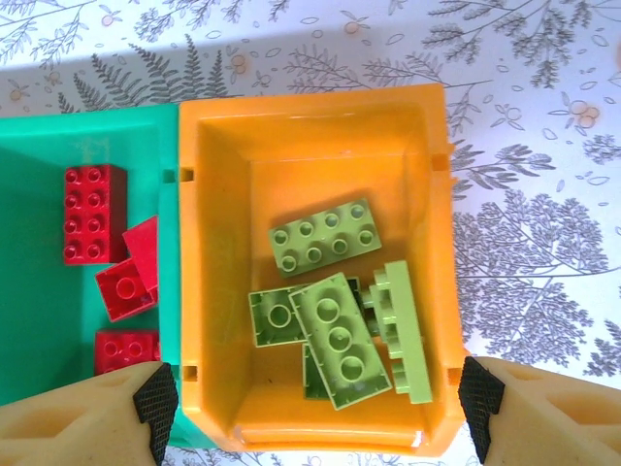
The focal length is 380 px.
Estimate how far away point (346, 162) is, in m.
0.237
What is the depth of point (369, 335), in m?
0.196
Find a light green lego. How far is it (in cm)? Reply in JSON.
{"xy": [340, 233], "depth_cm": 22.6}
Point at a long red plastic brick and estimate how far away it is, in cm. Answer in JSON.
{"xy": [95, 188], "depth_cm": 24.1}
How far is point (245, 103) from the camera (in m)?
0.172
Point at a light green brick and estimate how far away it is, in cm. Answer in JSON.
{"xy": [391, 296], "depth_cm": 16.9}
